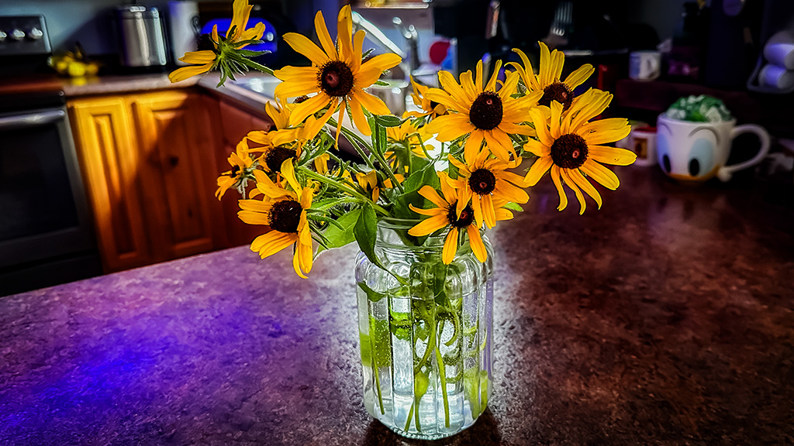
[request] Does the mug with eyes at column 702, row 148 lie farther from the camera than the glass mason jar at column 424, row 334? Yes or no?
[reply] yes
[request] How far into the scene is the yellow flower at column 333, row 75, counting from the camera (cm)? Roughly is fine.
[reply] 64 cm
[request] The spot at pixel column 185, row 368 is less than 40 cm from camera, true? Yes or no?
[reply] no
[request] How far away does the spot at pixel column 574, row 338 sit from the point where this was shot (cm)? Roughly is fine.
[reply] 81 cm
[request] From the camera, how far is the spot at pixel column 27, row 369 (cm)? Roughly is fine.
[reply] 79 cm
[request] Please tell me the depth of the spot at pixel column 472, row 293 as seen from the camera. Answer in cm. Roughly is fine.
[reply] 71 cm
